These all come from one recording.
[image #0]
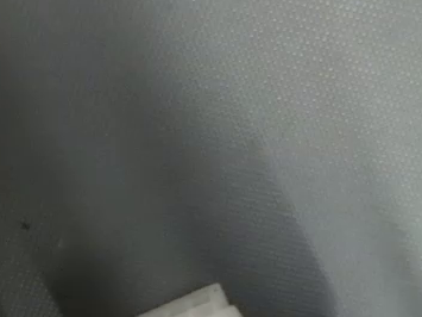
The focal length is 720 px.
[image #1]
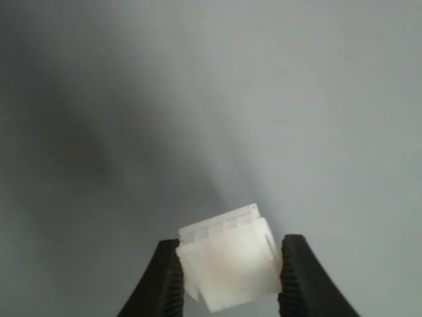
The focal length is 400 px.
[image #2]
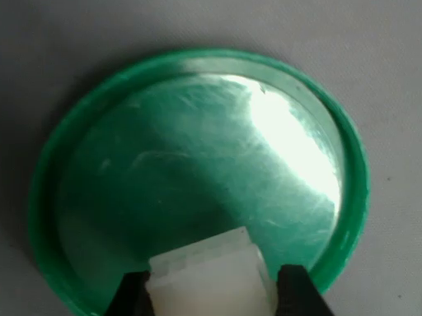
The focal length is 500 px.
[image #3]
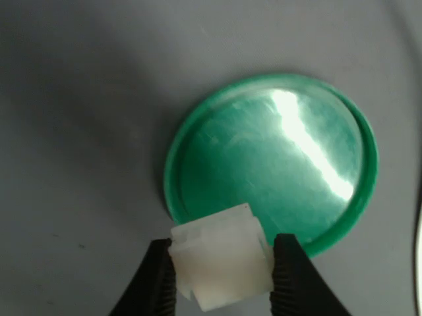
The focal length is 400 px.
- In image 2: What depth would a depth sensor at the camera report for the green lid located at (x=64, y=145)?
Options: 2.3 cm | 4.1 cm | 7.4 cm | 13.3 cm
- 13.3 cm
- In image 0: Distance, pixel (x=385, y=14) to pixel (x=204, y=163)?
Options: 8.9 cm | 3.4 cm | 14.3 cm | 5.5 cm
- 3.4 cm
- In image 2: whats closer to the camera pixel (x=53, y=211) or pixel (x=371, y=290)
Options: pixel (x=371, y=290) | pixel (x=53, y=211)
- pixel (x=53, y=211)
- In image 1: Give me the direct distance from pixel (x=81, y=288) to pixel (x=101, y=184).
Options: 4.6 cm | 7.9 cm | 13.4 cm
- 4.6 cm
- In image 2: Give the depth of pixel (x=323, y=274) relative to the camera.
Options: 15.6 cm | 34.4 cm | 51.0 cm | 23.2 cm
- 15.6 cm
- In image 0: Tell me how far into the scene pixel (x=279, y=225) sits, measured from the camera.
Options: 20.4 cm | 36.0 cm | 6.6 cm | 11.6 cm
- 11.6 cm
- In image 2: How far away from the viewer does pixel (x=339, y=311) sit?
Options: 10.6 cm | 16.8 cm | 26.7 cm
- 16.8 cm
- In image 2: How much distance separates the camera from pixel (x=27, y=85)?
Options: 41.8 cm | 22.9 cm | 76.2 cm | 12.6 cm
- 12.6 cm
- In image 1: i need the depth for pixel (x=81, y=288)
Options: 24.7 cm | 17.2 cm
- 17.2 cm
